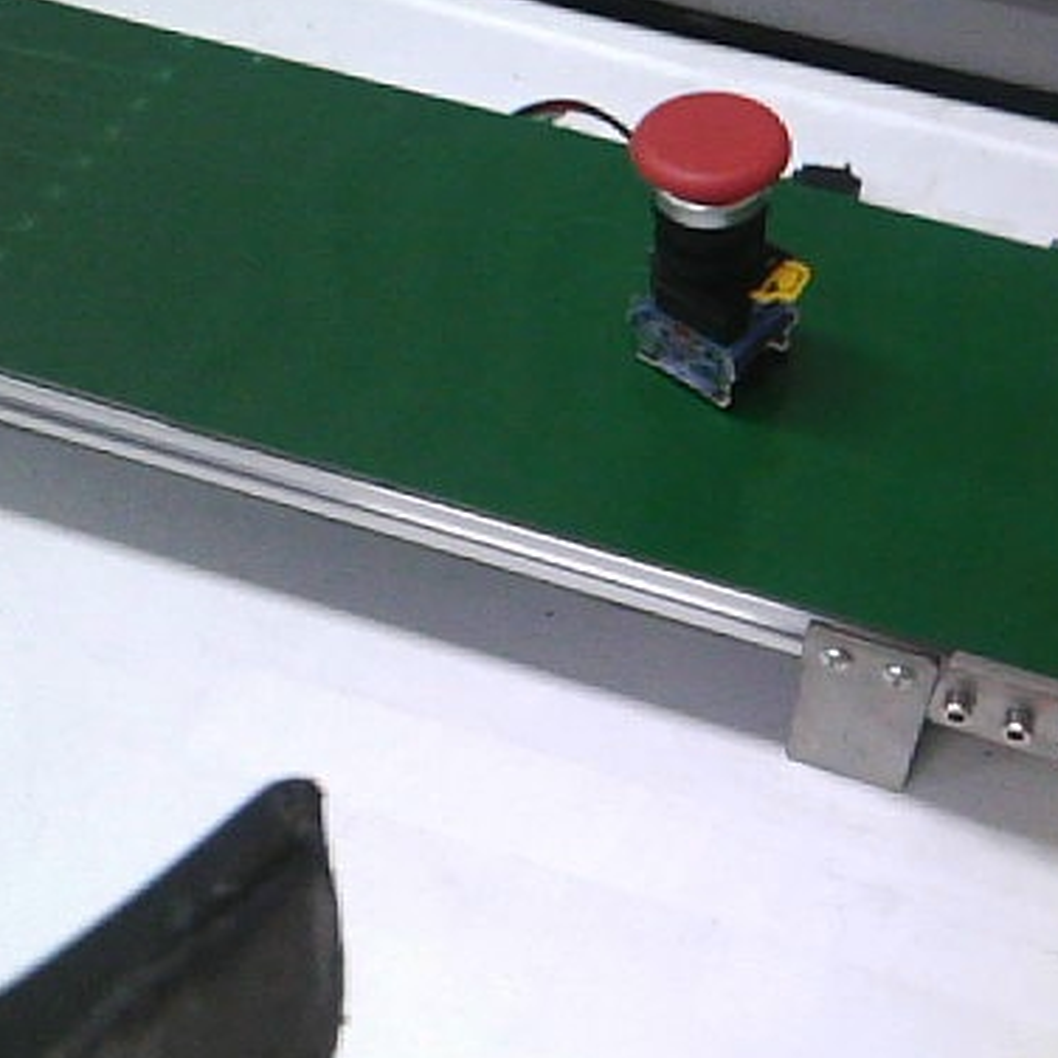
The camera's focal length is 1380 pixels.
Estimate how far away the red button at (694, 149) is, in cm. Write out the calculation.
Real size ≈ 3.7 cm
Endpoints: (631, 149), (789, 149)
Size in pixels = 789 − 631 = 158 px
Distance = focal length × real size / size in pixels = 1380 × 3.7 / 158 = 32.3 cm
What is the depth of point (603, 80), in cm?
57.3
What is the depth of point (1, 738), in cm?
38.2
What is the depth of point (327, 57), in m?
0.57
